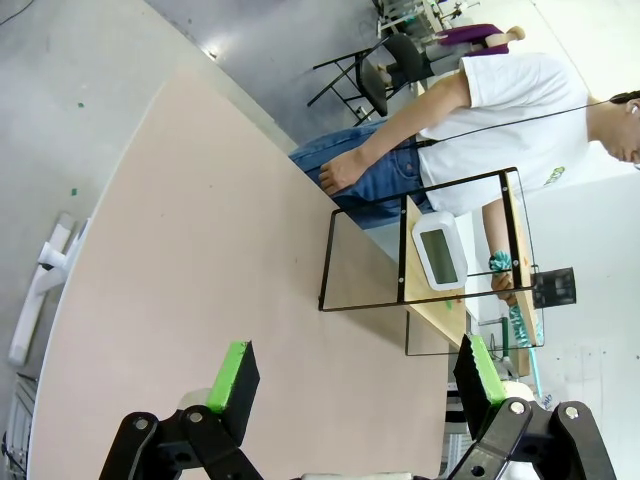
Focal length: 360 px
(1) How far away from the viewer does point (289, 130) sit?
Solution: About 223.2 cm
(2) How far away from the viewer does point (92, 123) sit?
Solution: About 114.0 cm
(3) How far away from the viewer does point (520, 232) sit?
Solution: About 50.1 cm
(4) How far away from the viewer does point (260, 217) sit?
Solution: About 54.8 cm
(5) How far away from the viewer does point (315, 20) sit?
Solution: About 285.2 cm
